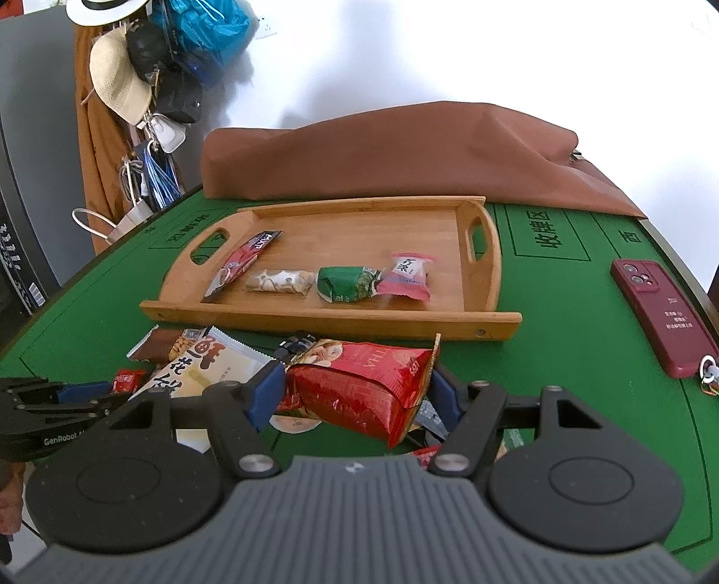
**How far does point (217, 431) sit from the red snack bag at pixel (359, 386)?**
About 61 mm.

**How far does point (551, 111) sit from the wooden tray at pixel (341, 316)?**
About 953 mm.

**How far does point (129, 416) sit from point (208, 168)?**
About 684 mm.

**How far does point (348, 219) sit from point (599, 84)?**
About 932 mm.

